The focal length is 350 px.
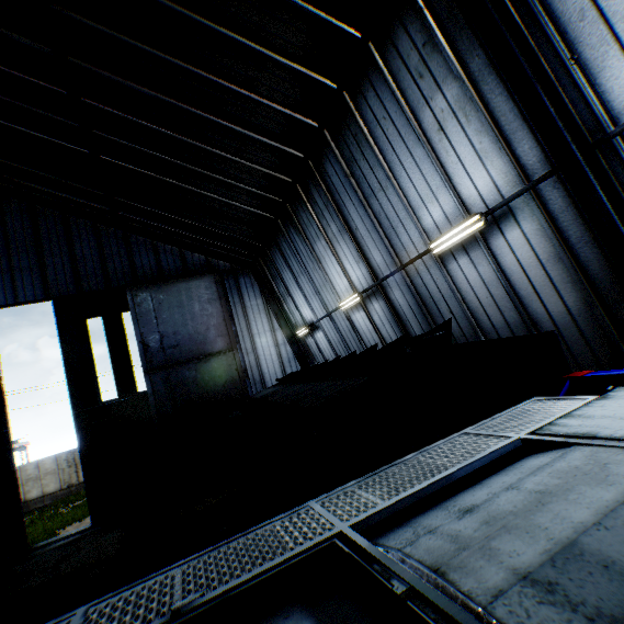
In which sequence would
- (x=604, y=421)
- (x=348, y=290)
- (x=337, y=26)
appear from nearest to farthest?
1. (x=604, y=421)
2. (x=337, y=26)
3. (x=348, y=290)

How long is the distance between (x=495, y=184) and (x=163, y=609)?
8.12 meters

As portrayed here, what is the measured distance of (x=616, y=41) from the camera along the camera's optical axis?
4.84 metres

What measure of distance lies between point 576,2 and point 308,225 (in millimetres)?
9929

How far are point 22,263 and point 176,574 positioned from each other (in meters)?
20.1

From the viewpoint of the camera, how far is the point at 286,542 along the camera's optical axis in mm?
2153

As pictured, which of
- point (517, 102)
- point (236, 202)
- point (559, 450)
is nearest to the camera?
point (559, 450)

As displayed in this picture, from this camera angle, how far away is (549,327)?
7.41m

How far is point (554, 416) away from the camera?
293cm

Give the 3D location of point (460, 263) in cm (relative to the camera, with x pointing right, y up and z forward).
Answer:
(372, 122, 868)

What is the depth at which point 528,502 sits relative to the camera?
70.2 inches

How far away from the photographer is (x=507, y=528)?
163 centimetres

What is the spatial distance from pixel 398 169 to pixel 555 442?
811 centimetres

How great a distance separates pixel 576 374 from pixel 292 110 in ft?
32.9

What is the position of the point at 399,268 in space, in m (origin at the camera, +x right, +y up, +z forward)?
(2.59, 1.30, 10.20)

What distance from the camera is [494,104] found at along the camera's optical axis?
6.52 m

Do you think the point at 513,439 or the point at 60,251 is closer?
the point at 513,439

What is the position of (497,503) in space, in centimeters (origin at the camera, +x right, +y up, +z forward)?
(101, -103, 187)

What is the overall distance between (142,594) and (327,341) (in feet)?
50.2

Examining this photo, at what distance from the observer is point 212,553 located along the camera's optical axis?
91.3 inches

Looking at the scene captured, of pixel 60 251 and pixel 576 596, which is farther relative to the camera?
pixel 60 251

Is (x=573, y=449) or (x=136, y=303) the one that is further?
(x=136, y=303)

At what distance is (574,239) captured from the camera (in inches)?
249
